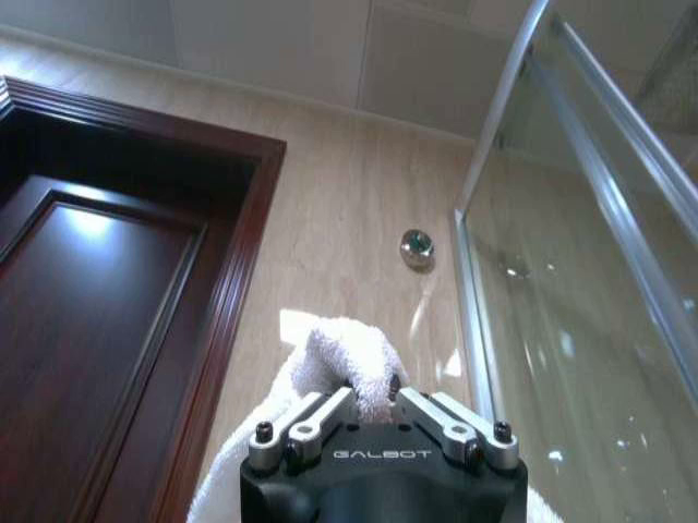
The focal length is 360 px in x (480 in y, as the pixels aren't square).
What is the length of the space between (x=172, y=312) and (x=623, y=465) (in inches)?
34.98

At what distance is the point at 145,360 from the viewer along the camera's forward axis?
2.550 feet

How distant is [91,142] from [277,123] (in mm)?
569

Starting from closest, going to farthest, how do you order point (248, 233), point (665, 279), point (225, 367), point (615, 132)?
1. point (665, 279)
2. point (615, 132)
3. point (225, 367)
4. point (248, 233)

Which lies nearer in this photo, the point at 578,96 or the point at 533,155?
the point at 578,96

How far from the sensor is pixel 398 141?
51.01 inches

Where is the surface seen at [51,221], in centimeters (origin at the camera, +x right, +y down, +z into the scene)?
(-82.5, -9.0, 95.8)

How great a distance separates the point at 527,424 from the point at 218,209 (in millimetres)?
918

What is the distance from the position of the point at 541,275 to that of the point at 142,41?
1.395 m

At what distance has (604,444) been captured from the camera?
1.509 feet

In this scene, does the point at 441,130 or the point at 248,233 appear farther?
the point at 441,130

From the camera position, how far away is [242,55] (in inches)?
49.26

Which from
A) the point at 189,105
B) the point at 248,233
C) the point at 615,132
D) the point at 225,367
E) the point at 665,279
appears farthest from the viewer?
the point at 189,105

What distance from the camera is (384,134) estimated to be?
1303 millimetres

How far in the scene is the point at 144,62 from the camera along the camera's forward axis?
1283 mm

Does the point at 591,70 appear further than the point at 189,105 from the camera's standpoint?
No

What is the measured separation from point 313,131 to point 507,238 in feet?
2.332

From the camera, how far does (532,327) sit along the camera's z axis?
706 millimetres

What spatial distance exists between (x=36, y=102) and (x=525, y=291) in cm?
140.5

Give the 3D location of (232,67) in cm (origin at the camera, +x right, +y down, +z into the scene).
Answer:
(-43.5, -54.3, 127.5)

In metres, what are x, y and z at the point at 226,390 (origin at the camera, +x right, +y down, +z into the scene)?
(-0.246, 0.183, 0.684)

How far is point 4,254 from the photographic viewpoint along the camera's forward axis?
2.866 ft

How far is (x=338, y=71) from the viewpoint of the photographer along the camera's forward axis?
1262 mm
